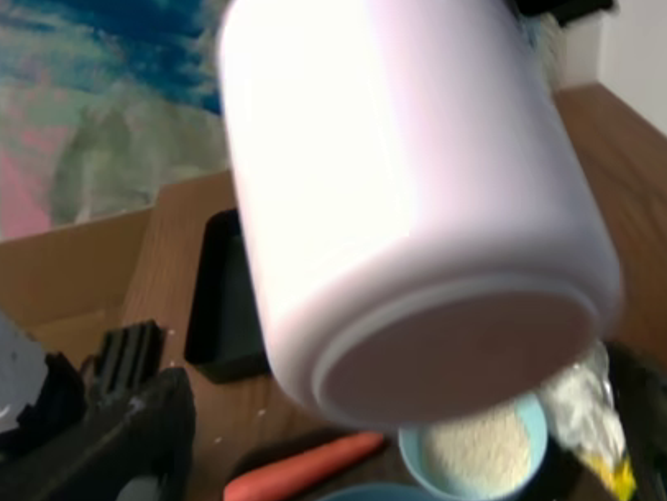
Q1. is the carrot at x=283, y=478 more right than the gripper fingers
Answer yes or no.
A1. No.

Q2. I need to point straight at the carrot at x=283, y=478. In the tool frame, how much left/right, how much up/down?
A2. Left by 10.4 centimeters / down by 31.9 centimeters.

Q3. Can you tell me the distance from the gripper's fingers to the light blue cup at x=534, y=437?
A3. 37.9 centimeters.

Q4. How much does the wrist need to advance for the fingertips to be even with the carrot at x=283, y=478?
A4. 24.3 centimeters.

